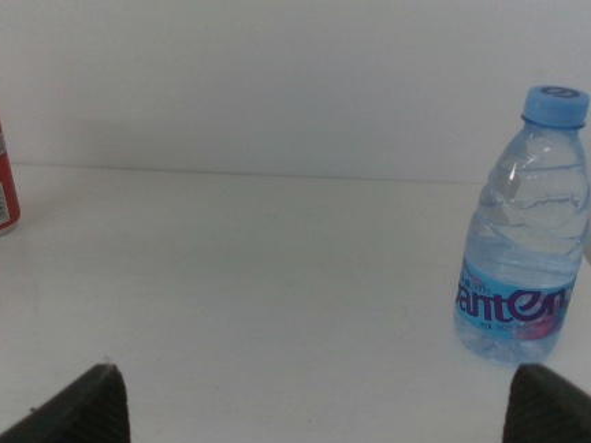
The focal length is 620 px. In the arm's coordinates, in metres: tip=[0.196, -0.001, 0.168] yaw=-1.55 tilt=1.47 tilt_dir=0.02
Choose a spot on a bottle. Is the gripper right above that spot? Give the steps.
Bottle: at (528, 223)
Going straight down, the gripper lands: below the image
Offset right in the image ≈ 0.131 m
Offset up in the image ≈ 0.226 m
Image right, in the arm's axes = (cos(yaw), sin(yaw)) = (cos(-1.55), sin(-1.55)) = (0.021, -1.000)
Image up, in the arm's axes = (-sin(yaw), cos(yaw)) = (1.000, 0.021)
Move = offset right × image right + offset up × image up = 0.131 × (0.021, -1.000) + 0.226 × (1.000, 0.021) = (0.229, -0.126) m
New position = tip + move = (0.196, -0.001) + (0.229, -0.126) = (0.425, -0.127) m
Length of the move = √(0.229² + (-0.126)²) = 0.261 m
Lined up (within 0.02 m)? 0.261 ≥ 0.02, so no
